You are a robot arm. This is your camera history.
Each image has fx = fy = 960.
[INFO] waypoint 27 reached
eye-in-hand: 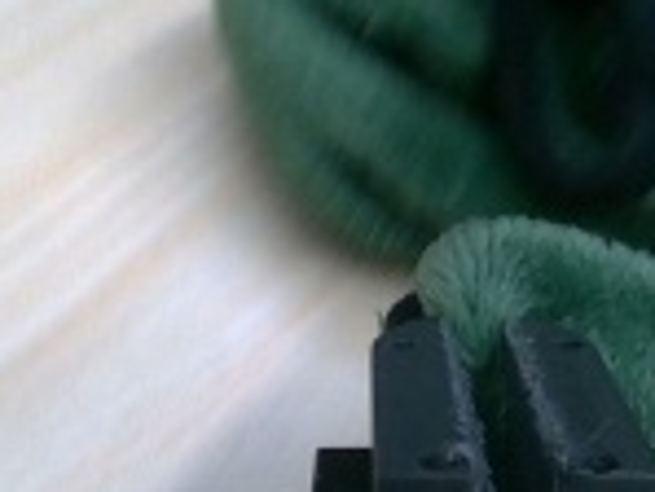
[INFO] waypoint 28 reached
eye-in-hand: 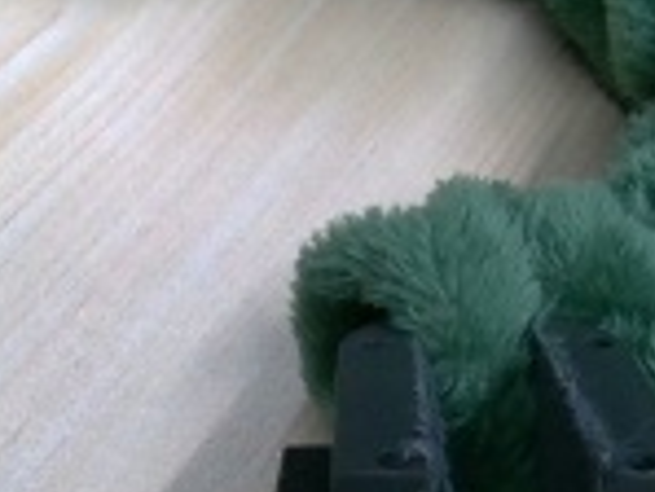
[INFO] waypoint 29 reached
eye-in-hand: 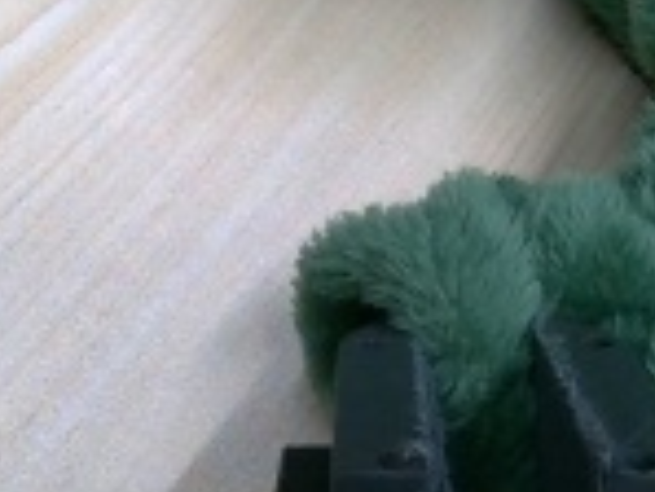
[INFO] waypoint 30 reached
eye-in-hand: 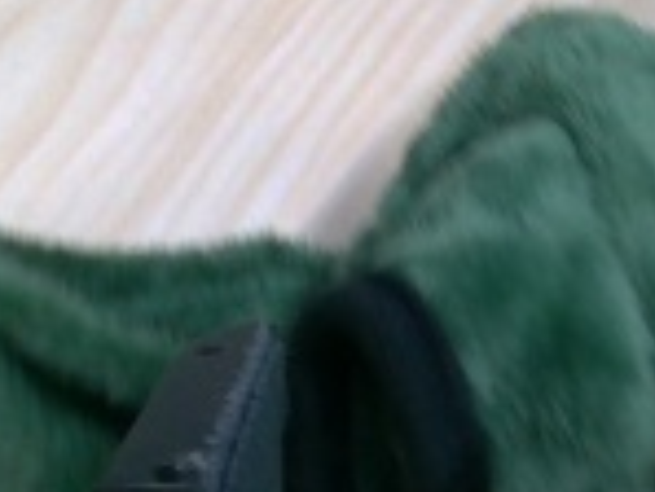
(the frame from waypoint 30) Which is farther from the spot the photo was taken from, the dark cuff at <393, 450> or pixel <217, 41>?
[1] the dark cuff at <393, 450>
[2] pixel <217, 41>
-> [2] pixel <217, 41>
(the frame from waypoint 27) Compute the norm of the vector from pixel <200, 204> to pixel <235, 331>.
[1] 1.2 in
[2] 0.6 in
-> [1] 1.2 in
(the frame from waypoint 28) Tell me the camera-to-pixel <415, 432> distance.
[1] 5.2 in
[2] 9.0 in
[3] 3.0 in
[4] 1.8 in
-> [3] 3.0 in
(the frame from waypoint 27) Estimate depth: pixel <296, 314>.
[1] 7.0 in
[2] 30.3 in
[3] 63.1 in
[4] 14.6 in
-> [1] 7.0 in
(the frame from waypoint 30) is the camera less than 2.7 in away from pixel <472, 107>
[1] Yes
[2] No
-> [2] No
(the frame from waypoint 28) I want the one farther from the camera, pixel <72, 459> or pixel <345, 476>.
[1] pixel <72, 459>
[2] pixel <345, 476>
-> [1] pixel <72, 459>
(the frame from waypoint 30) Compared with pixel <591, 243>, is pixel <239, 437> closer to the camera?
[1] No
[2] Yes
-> [2] Yes
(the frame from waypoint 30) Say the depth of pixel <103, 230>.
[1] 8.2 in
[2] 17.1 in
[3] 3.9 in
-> [1] 8.2 in
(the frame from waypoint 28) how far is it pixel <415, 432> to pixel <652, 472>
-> 0.7 in
